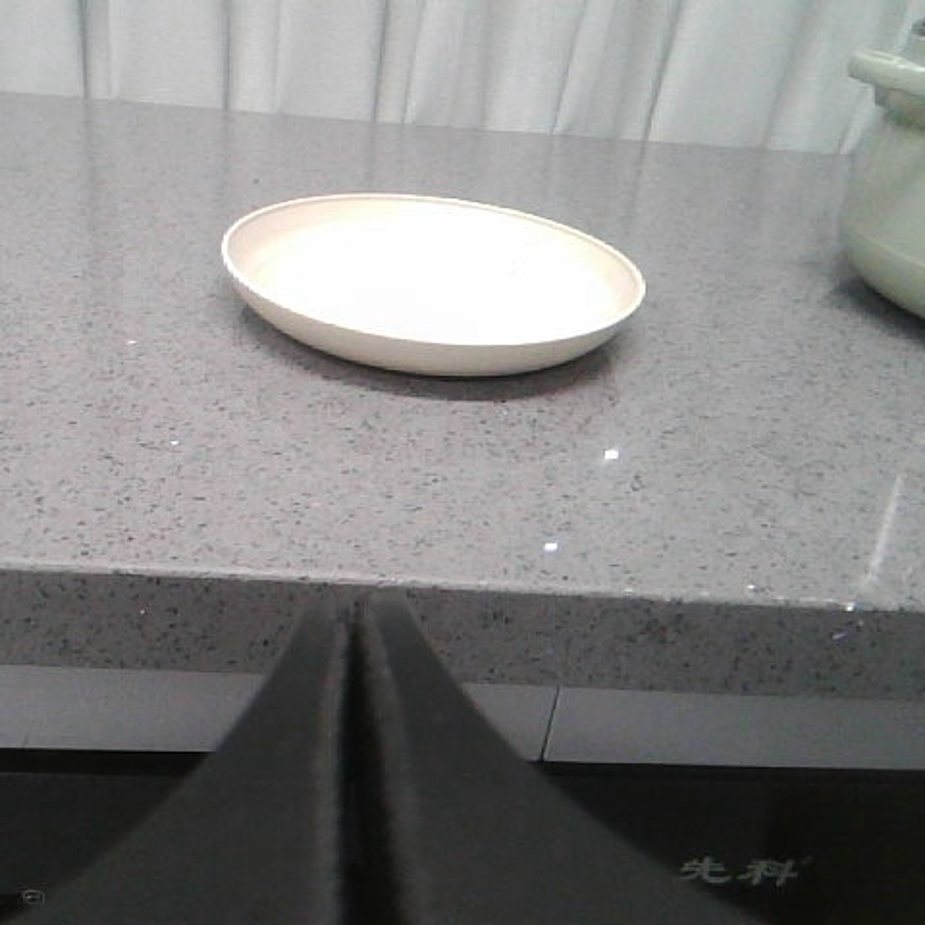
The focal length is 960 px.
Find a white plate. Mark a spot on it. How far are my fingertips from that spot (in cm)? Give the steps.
Where the fingertips would meet: pixel (347, 662), depth ≈ 12.0 cm
White plate: pixel (415, 284), depth ≈ 48.1 cm
Ahead = object depth - fingertip depth = 48.1 - 12.0 = 36.1 cm
Right of the fingertips ≈ 3.5 cm
Down from the fingertips ≈ -10.0 cm
Total distance = √(ahead² + right² + down²) = √(36.1² + 3.5² + (-10.0)²) = 37.6 cm
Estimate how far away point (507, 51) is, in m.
0.825
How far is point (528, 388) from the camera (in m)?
0.397
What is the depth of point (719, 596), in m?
0.287
